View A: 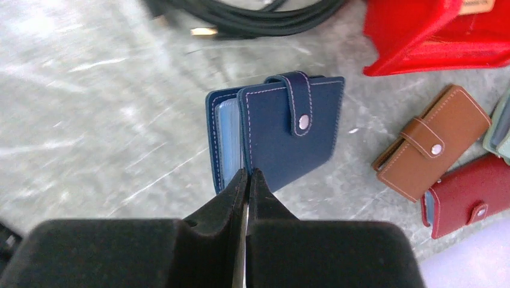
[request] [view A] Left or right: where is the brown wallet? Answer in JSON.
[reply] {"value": "right"}
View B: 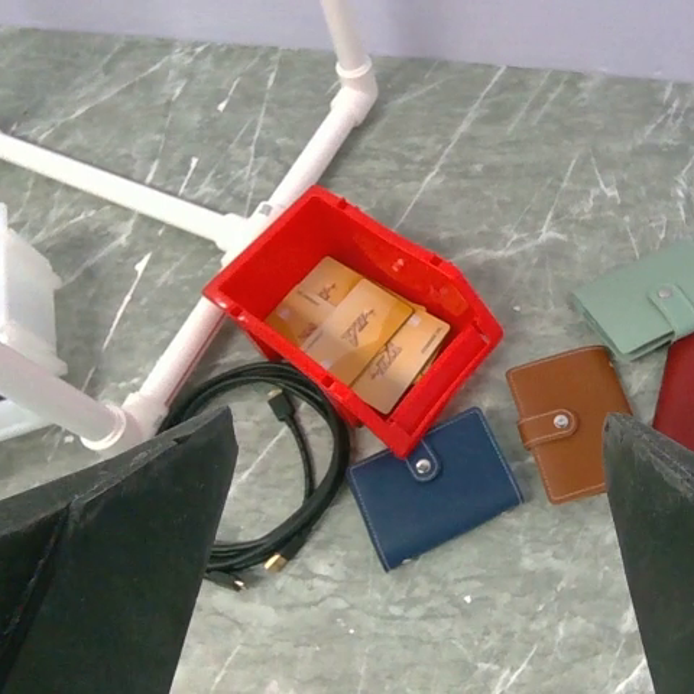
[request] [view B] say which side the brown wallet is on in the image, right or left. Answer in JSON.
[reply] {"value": "right"}
